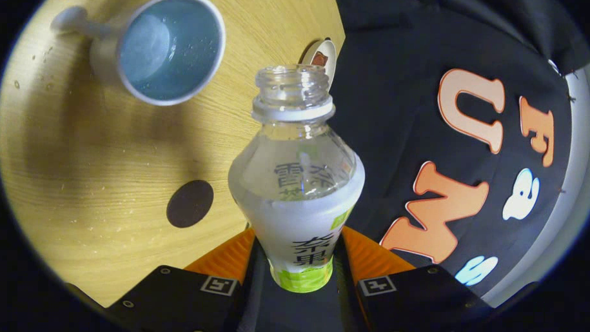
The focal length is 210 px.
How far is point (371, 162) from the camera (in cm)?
60.3
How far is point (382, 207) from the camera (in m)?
0.563
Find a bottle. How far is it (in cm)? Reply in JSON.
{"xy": [297, 171], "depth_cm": 7.8}
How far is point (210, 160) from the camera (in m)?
0.324
